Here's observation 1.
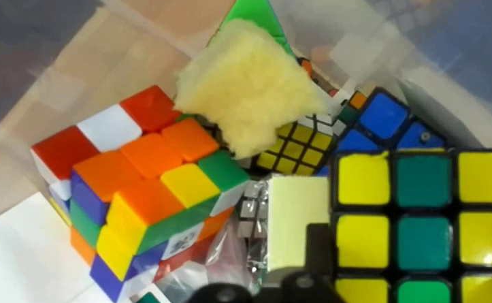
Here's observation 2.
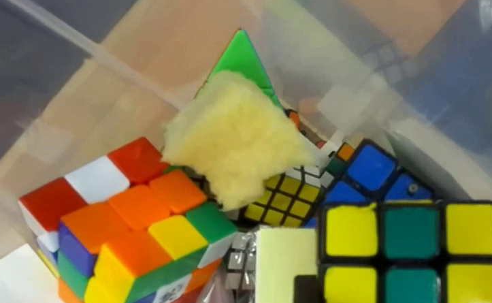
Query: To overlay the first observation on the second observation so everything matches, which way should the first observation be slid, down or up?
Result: down
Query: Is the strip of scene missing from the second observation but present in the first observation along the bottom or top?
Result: bottom
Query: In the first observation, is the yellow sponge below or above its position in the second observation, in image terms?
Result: above
